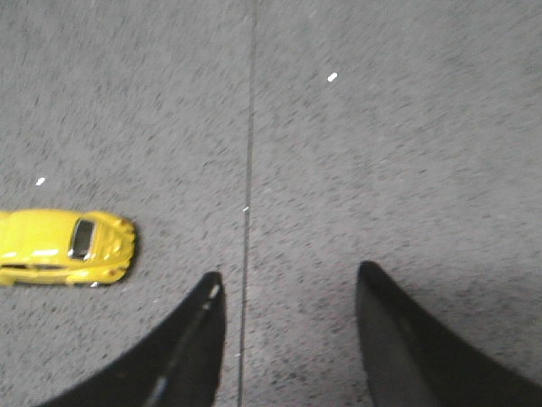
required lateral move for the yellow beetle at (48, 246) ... Left.
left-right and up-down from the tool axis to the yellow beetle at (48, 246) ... Left by 14.4 cm, down by 5.9 cm.
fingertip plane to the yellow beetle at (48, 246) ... 13.5 cm.
